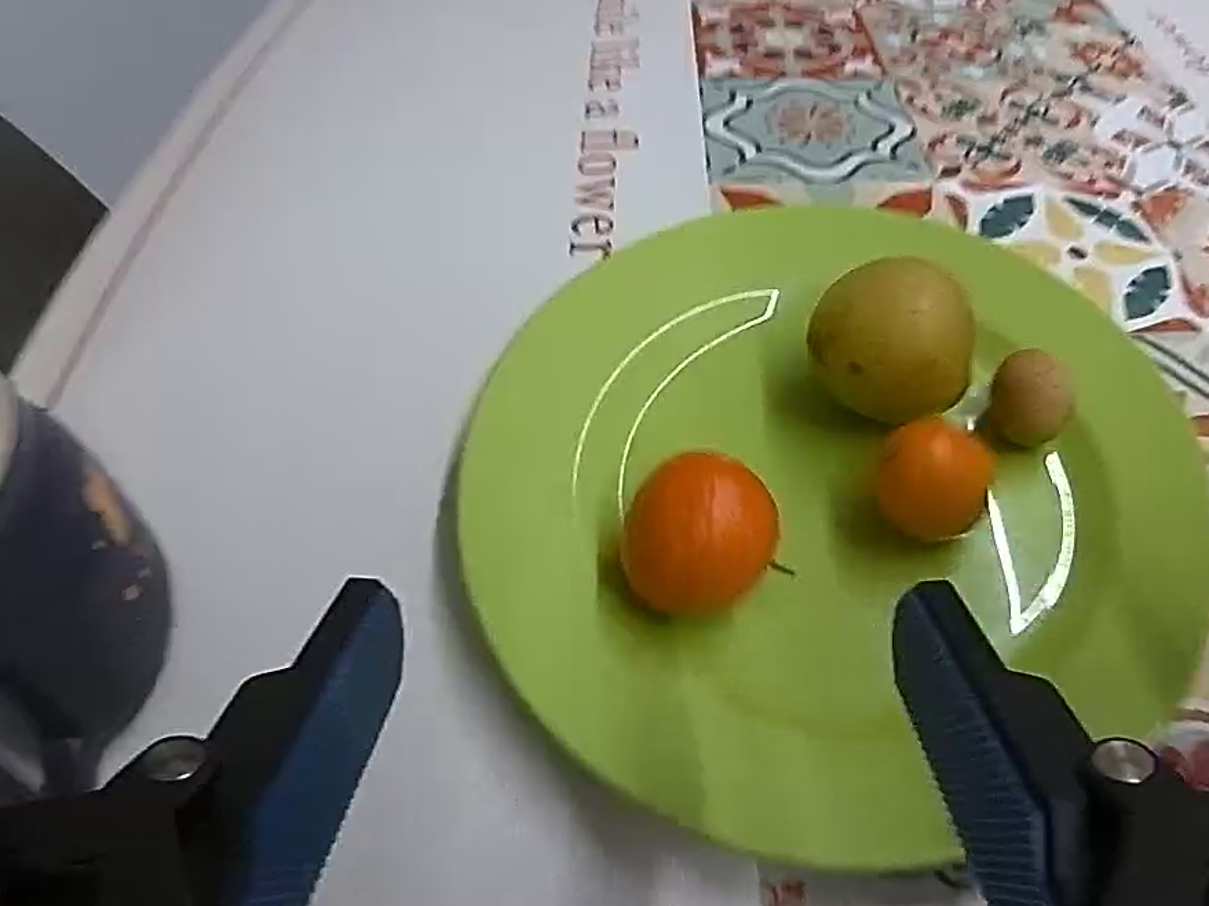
Operator: Compute the depth of the orange @ (698, 534) in camera coordinates.
(1) 28 cm (2) 19 cm (3) 40 cm (4) 58 cm
Robot: (2) 19 cm
Operator: How far away does the green plate sit from the point where this was shot?
(1) 12 cm (2) 19 cm (3) 28 cm
Robot: (2) 19 cm
Operator: The yellow-green fruit @ (890, 329) from the green plate @ (760, 727), distance?
(1) 5 cm (2) 11 cm
Robot: (2) 11 cm
Operator: Let's figure out how wide the orange @ (698, 534) is.
(1) 6 cm (2) 9 cm (3) 3 cm (4) 4 cm
Robot: (4) 4 cm
Operator: Which sits closer to the camera, the table runner @ (890, 44) or the yellow-green fruit @ (890, 329), in this frame?
(1) the table runner (2) the yellow-green fruit
Robot: (2) the yellow-green fruit
